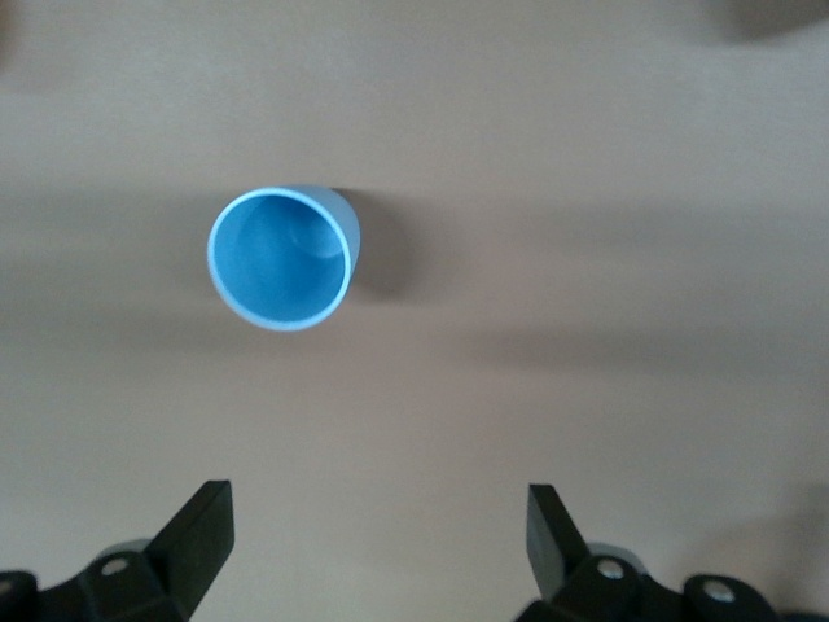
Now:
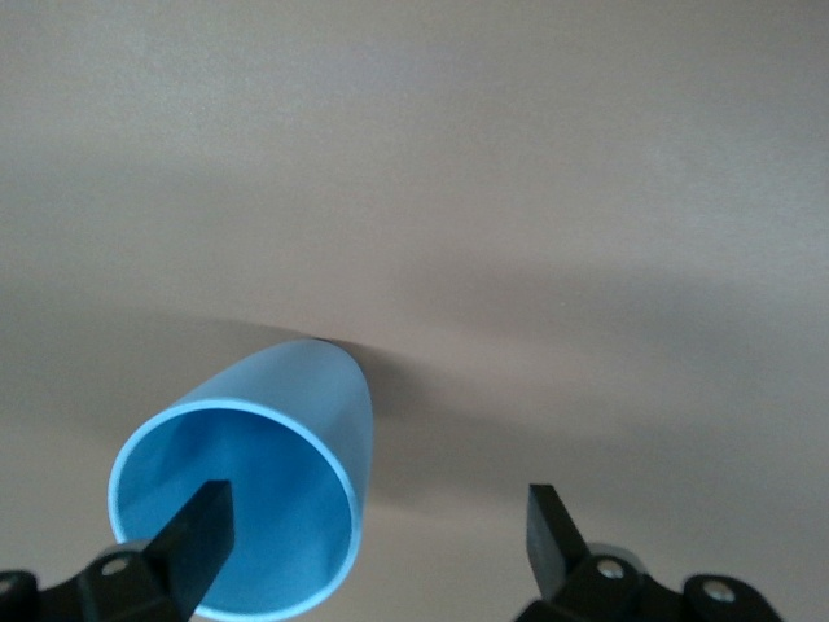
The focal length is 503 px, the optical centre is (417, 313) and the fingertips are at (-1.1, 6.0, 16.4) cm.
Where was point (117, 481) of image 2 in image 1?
[215, 239]
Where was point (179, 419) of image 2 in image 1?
[251, 202]
